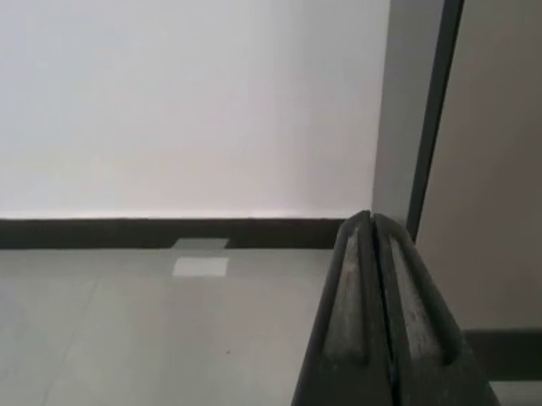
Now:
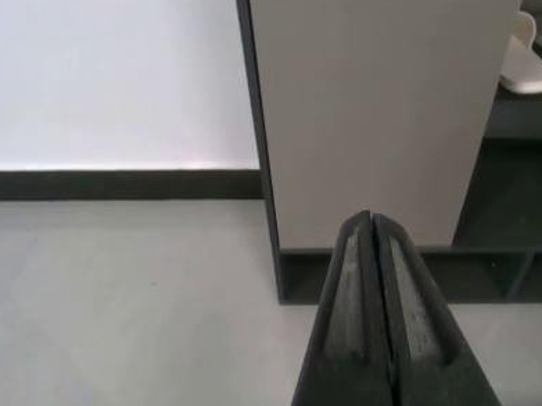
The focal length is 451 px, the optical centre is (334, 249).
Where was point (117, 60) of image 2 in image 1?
[200, 102]
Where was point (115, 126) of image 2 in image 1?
[188, 172]
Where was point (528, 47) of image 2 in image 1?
out of view
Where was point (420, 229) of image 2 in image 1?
out of view
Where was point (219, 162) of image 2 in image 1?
[299, 210]
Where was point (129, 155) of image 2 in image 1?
[199, 202]
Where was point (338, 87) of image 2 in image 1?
out of view
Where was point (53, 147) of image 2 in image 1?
[114, 194]
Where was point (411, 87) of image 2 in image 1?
out of view
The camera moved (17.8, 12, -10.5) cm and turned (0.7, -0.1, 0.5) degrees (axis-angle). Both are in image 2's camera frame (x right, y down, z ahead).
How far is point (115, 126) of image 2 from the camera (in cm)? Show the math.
In image 1: (188, 172)
Lens distortion: small
Corrected for the turn = (188, 172) rotated by (-0.7, 0.1, -0.5) degrees = (189, 179)
Shift in x = 189 - 115 = 74 px
Pixels from centre = 189 - 334 = -145 px
Depth = (focal length * move right - pixels from centre * move ahead) / shift = (451 * 17.8 - (-145) * (-10.5)) / 74 = (8027.8 - 1522.5) / 74 = 6505.3 / 74 = 87.9 cm
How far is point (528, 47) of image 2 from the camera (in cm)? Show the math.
In image 1: out of view, so can't triangulate
Depth: about 65.1 cm
